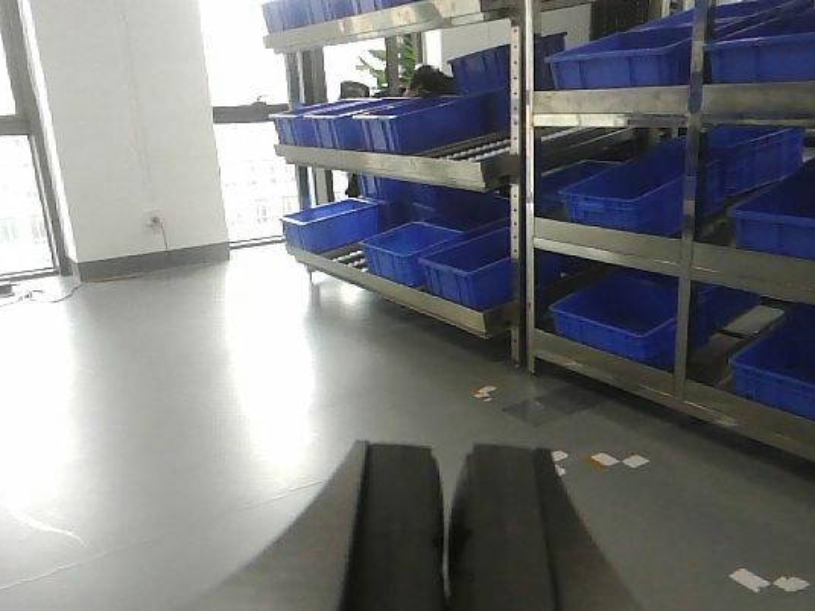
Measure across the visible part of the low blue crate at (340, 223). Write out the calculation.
Physical size ≈ 48.7 cm
Endpoints: (286, 237), (382, 213)
Size in pixels = √((382 - 286)² + (237 - 213)²) = 99 px
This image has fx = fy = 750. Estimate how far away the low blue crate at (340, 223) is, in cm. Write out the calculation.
Distance = focal length × physical size / size in pixels = 750 × 48.7 / 99 = 368.9 cm
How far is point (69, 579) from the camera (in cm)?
159.8
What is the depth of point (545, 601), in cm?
7.8
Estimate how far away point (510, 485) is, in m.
0.100
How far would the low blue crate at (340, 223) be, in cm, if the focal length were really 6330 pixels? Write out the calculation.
Distance = focal length × physical size / size in pixels = 6330 × 48.7 / 99 = 3113.8 cm
